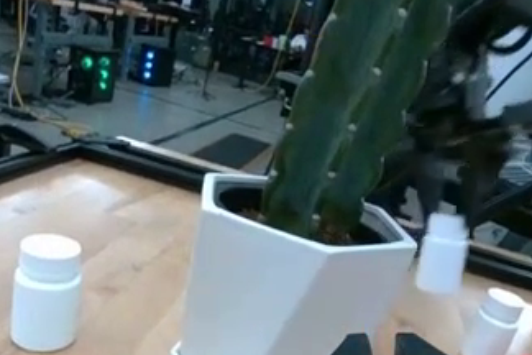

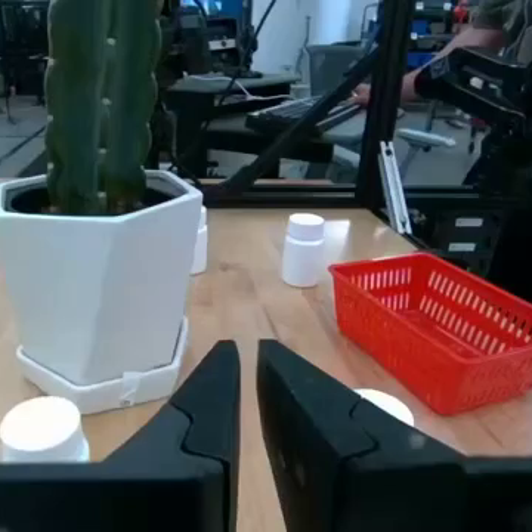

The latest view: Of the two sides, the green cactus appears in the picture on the left.
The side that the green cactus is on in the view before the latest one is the right.
